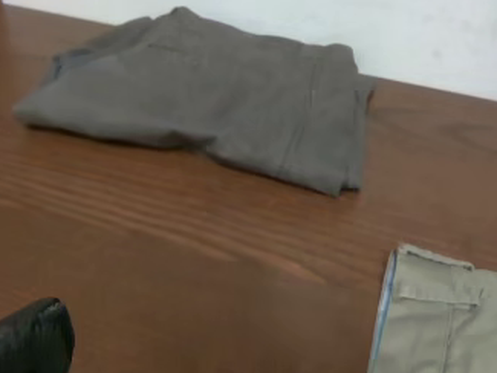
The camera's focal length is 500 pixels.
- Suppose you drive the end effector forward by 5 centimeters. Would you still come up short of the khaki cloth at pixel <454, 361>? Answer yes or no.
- yes
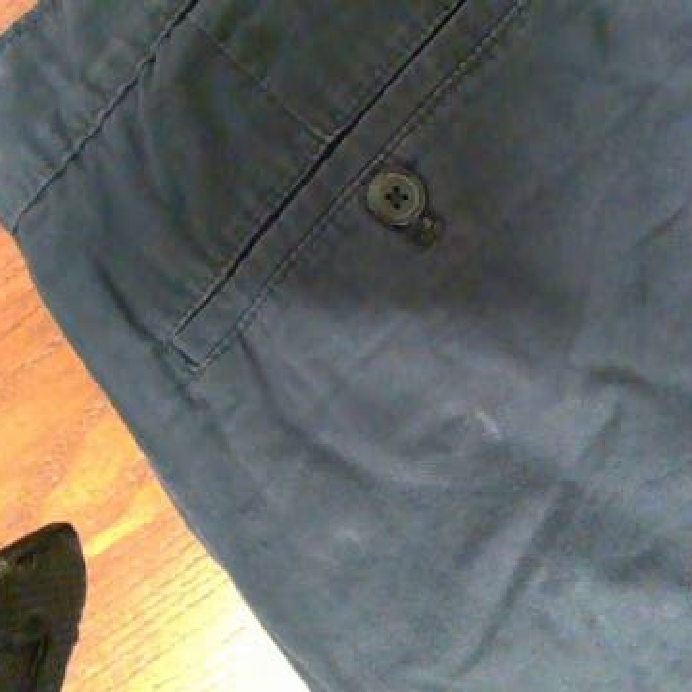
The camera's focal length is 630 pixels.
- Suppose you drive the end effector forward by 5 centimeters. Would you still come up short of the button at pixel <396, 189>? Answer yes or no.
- yes
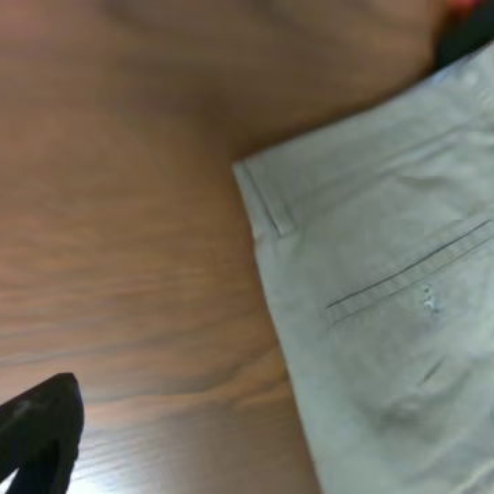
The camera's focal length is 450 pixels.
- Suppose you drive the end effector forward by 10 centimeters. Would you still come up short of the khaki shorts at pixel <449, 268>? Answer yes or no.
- yes
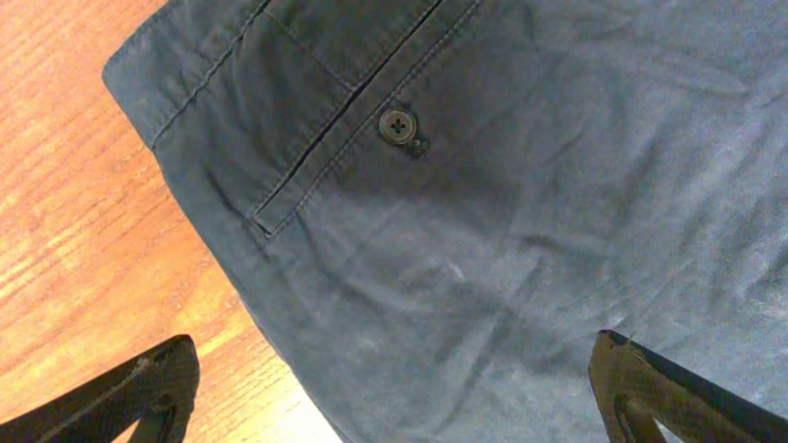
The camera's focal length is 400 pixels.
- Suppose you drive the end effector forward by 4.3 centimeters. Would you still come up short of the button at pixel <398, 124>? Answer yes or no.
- yes
